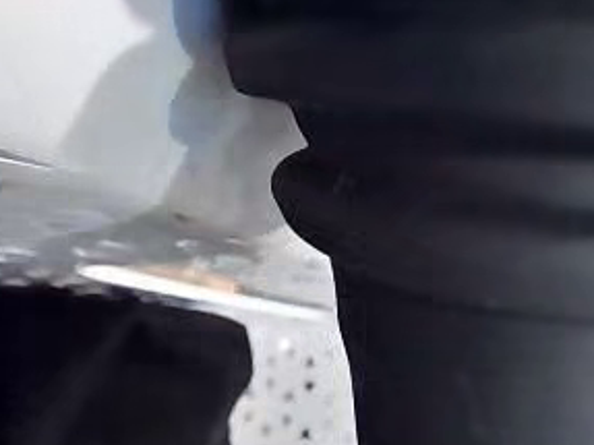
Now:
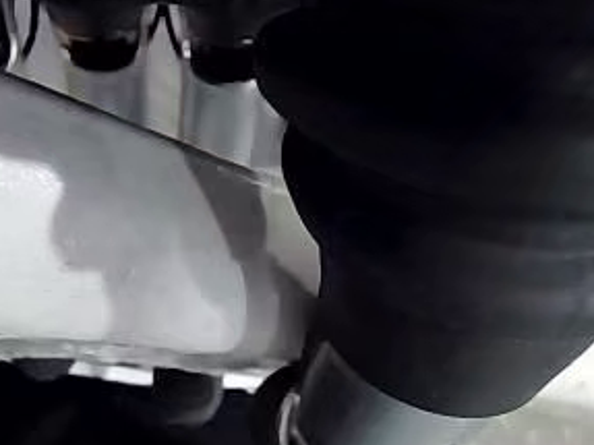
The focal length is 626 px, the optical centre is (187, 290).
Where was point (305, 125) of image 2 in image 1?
on the gripper
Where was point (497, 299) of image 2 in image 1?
on the gripper
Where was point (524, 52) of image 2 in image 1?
on the gripper
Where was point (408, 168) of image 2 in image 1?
on the gripper
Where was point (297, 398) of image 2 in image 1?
on the gripper
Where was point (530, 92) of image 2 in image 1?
on the gripper
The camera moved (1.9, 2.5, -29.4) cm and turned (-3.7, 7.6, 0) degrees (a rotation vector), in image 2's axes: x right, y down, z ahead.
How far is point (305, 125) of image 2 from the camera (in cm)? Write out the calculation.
Same point in image 1: it moves with the camera, so can't triangulate
Depth: about 6.6 cm
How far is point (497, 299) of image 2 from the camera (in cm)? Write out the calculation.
Same point in image 1: it moves with the camera, so can't triangulate
Depth: about 6.5 cm
